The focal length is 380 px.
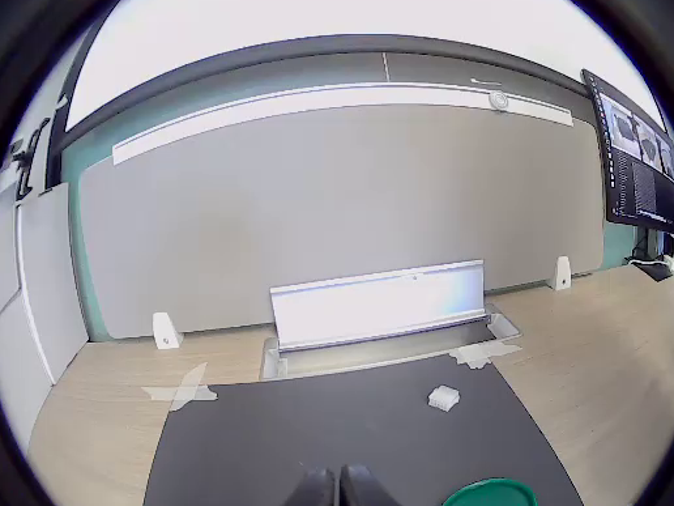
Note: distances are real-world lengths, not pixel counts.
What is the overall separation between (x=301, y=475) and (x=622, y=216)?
75.3 centimetres

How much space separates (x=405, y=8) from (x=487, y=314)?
52.1cm

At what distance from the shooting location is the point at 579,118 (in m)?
0.52

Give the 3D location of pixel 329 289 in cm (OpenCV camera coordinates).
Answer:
(-1.0, 5.0, 51.1)

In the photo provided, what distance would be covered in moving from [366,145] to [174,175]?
27.1 cm

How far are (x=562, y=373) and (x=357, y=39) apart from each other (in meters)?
0.54

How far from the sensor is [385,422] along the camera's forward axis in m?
0.33

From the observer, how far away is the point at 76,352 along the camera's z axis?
19.46 inches

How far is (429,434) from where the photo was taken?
0.30 meters

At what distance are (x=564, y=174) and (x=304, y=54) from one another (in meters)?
0.48

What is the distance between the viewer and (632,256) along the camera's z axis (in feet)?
2.10

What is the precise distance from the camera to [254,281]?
1.688 ft

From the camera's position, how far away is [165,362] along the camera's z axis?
1.553 feet

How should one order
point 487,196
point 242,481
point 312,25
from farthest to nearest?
1. point 487,196
2. point 312,25
3. point 242,481

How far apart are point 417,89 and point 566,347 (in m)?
0.41

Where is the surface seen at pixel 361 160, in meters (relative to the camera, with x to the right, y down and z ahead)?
(0.031, -0.125, 0.481)

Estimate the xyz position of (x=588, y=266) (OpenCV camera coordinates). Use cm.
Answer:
(49.7, 1.1, 55.9)

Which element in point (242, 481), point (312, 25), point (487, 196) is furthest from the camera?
point (487, 196)

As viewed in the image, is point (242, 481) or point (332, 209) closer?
point (242, 481)

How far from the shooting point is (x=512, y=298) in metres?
0.55

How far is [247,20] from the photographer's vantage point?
0.41 metres

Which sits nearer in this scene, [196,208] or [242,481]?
[242,481]

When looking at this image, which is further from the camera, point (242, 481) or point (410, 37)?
point (410, 37)
